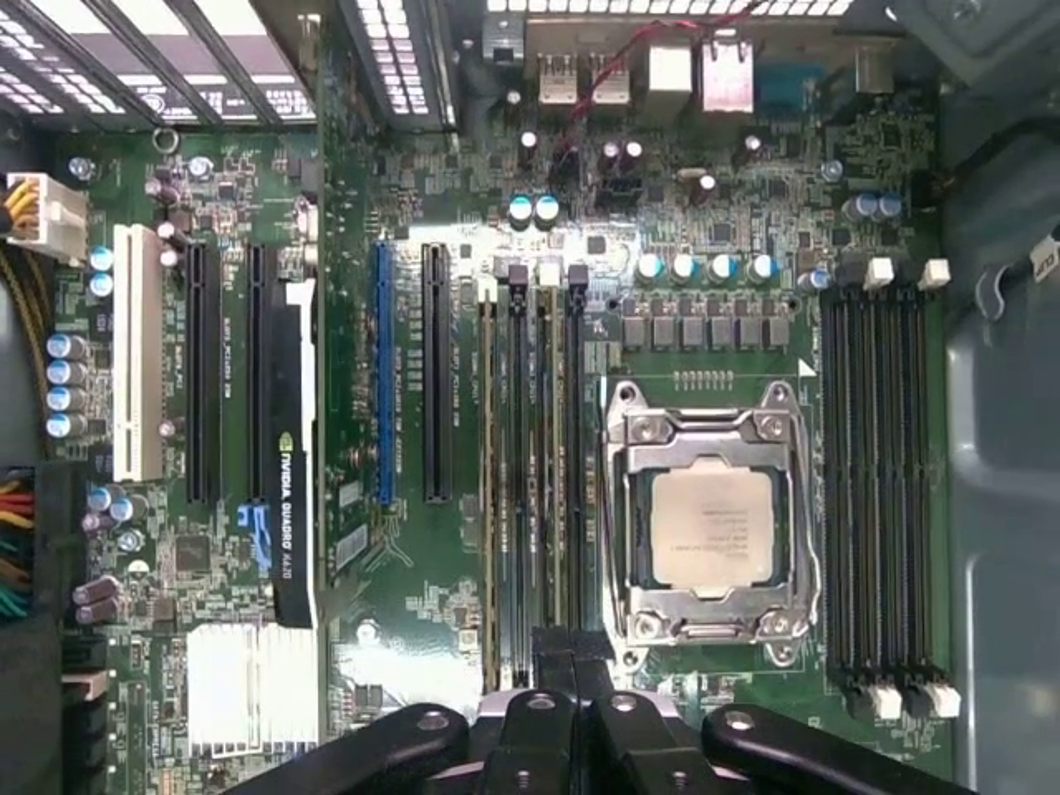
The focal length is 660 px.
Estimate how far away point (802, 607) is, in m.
0.233
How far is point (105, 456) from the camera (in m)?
0.225
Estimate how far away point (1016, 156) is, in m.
0.205
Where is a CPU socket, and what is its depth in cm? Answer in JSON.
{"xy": [708, 554], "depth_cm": 22.9}
